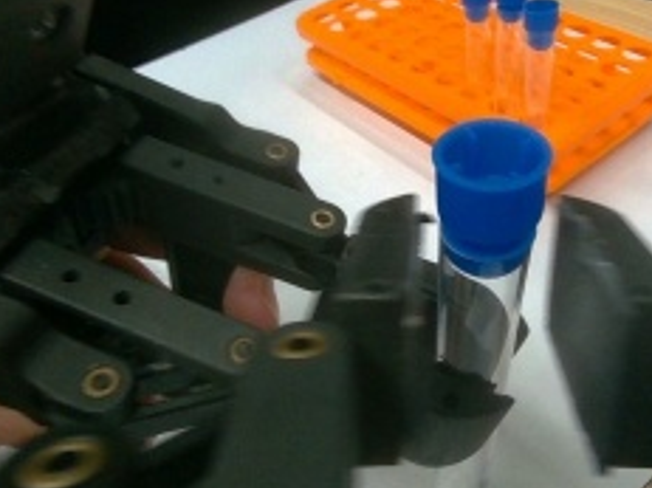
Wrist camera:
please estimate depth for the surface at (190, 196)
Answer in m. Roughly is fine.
The range from the camera to the surface at (190, 196) is 0.13 metres.
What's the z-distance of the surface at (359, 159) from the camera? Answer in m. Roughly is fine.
The surface at (359, 159) is at a depth of 0.39 metres.
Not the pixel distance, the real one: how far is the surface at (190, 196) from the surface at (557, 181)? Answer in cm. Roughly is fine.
Measured in 3D, the distance from the surface at (190, 196) to the surface at (557, 181) is 24 centimetres.
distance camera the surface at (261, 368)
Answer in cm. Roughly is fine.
The depth of the surface at (261, 368) is 7 centimetres.
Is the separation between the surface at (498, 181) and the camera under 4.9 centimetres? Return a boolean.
False
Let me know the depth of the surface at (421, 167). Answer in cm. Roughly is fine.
From the lens, the surface at (421, 167) is about 37 centimetres away.
